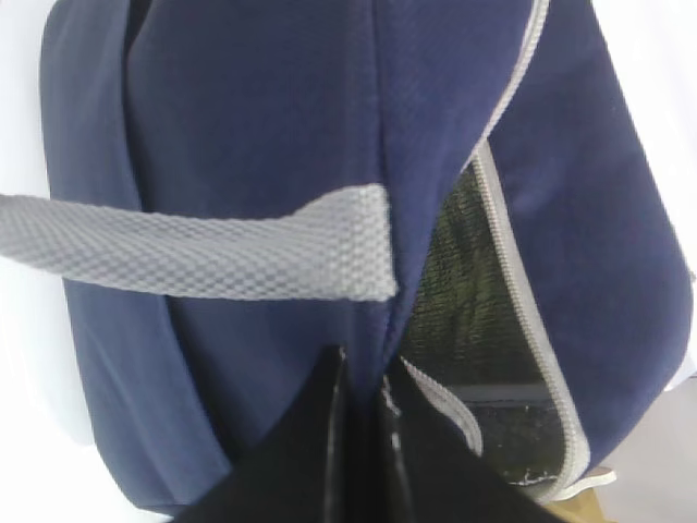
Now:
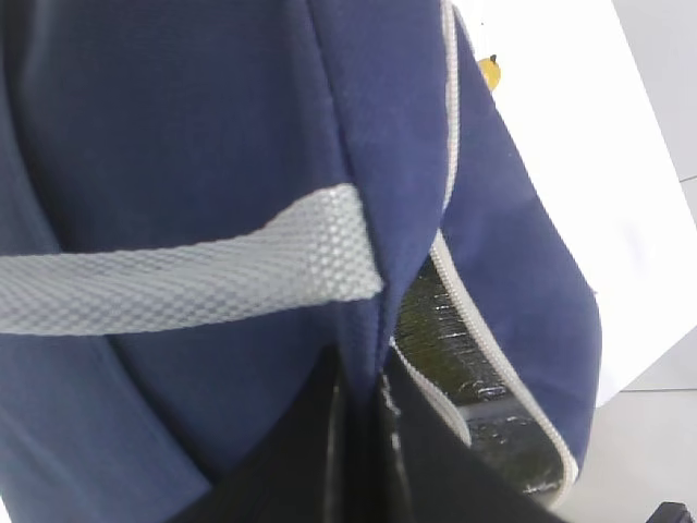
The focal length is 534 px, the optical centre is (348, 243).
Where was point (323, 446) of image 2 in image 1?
on the gripper
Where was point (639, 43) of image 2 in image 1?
out of view
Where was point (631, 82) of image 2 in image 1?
out of view
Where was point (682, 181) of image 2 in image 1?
out of view
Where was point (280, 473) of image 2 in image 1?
on the gripper
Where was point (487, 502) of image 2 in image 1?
on the gripper
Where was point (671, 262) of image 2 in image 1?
out of view
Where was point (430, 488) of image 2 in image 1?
on the gripper
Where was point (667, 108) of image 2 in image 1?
out of view
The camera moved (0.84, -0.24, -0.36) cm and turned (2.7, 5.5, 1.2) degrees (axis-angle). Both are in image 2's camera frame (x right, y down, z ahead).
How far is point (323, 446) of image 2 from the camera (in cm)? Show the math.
In image 1: it moves with the camera, so can't triangulate
Estimated depth: about 7.8 cm
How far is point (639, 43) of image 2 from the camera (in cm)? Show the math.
In image 1: out of view, so can't triangulate
Estimated depth: about 82.5 cm
